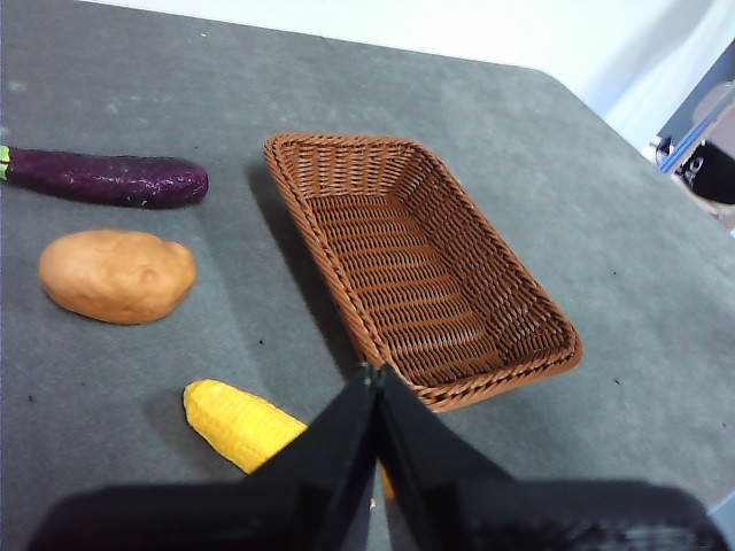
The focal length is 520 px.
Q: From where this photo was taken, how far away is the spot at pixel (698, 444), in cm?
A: I'd estimate 50.1 centimetres.
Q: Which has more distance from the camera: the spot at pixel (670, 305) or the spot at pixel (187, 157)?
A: The spot at pixel (670, 305), I'd say.
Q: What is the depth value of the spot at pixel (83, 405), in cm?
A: Looks like 31.6 centimetres.
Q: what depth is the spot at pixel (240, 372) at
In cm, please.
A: About 37.1 centimetres.
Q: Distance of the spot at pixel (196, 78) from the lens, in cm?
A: Roughly 61.3 centimetres from the viewpoint.
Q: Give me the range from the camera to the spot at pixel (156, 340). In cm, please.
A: Depth: 36.3 centimetres.
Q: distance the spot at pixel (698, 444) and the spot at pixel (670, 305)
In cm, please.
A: roughly 20.9 centimetres
